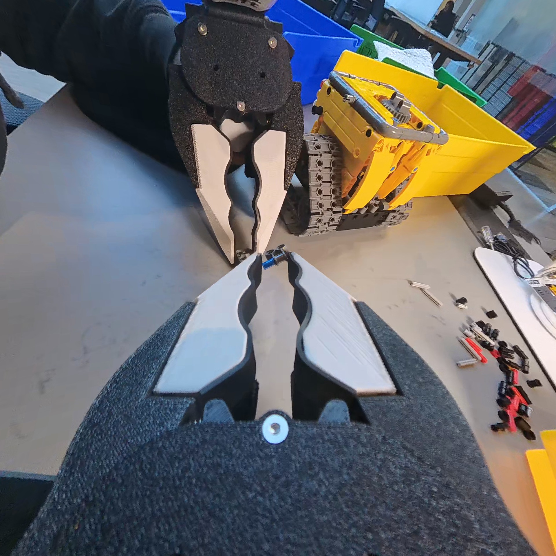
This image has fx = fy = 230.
how far away is point [161, 16] from the camera in this shot
Report lengths in centimetres.
20.9
distance from camera to point [206, 29]? Report lengths in centimetres.
14.2
Quick check: how far is point [161, 16] from point [206, 29]? Report lengths in centimetres.
12.3
So how far is point [44, 423] from point [250, 19]? Report lengths in centimetres.
25.6
how far past point [416, 424] is point [250, 19], depth-wise
Report lengths in centimetres.
8.9
For this image, determine the depth of point [240, 182]. Report lengths in centimetres.
26.7
Tell me the distance from the viewpoint to point [44, 423]. Report lengths in centimetres.
11.6
Estimate the camera's range to point [325, 60]. Report lengths in centimetres.
39.1
